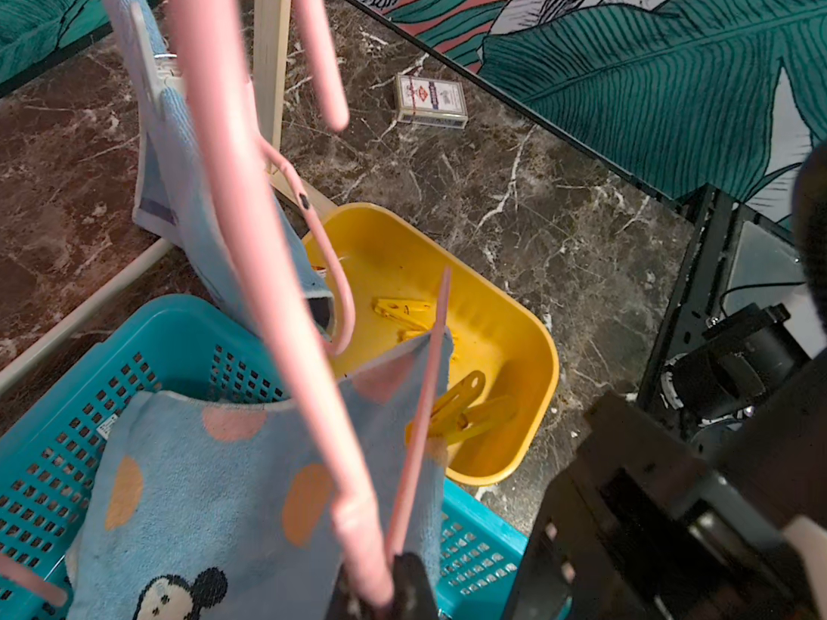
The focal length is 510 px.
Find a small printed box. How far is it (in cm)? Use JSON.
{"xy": [431, 100], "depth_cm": 62.7}
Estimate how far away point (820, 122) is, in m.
0.579
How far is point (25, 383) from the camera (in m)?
0.403
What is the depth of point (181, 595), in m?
0.304
